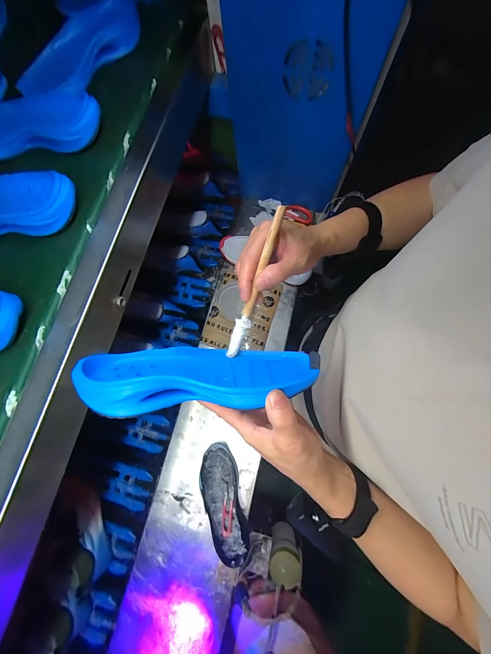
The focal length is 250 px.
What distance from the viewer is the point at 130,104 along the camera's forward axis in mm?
408

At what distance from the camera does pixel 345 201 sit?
667 millimetres

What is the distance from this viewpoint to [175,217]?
777mm

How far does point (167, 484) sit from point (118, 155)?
71.2 centimetres

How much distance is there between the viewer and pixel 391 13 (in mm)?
502

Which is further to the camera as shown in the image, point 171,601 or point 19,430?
point 171,601

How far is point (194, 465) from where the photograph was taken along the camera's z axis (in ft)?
2.07

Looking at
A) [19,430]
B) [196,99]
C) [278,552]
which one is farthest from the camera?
[278,552]

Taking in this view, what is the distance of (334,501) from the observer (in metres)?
0.26

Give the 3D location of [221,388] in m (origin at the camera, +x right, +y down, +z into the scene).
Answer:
(-0.023, 0.059, 0.236)

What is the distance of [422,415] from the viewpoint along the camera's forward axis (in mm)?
197

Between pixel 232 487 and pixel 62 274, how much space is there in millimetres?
571

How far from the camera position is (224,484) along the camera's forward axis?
598 millimetres

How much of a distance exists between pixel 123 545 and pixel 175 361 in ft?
2.15

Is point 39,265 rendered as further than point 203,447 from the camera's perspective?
No

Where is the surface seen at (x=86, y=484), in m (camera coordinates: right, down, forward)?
(-0.425, 0.421, 0.657)

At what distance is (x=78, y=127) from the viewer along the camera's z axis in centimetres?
36.2

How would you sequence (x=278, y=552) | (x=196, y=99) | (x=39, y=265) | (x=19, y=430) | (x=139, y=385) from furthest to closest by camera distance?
(x=278, y=552), (x=196, y=99), (x=39, y=265), (x=19, y=430), (x=139, y=385)

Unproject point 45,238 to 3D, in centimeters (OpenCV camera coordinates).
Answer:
(-28.9, -12.8, 35.4)

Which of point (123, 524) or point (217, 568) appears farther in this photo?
point (123, 524)

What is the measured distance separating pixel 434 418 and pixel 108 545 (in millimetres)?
800

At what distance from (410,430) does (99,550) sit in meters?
0.77

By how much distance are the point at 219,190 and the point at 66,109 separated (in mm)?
534
